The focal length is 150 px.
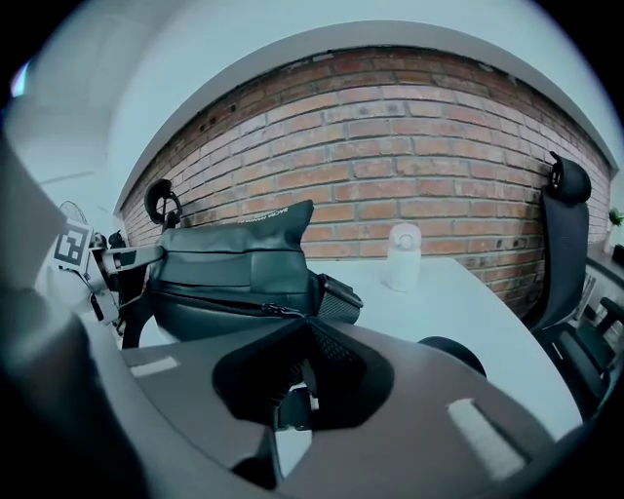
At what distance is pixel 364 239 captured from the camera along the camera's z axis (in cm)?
42.8

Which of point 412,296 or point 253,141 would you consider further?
point 253,141

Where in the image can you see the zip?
(214, 302)

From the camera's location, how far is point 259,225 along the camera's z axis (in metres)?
0.15

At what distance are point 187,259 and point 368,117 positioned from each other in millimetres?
517

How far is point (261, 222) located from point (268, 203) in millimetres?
353

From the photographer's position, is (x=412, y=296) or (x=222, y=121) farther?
(x=222, y=121)

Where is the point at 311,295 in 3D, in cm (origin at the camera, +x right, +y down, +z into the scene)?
(0.0, 4.4, 13.0)

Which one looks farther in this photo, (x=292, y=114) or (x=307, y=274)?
(x=292, y=114)

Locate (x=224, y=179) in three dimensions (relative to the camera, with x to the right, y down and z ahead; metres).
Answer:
(-0.339, -0.264, 0.498)

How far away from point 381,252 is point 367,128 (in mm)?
364

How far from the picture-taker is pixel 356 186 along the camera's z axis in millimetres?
387

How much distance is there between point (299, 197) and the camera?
1.452ft

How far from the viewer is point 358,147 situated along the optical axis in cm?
35.0

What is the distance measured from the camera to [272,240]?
0.440 ft

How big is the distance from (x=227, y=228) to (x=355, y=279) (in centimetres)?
31.1

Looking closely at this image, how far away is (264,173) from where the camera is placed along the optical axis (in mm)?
448

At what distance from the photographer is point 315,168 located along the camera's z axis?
1.316 ft
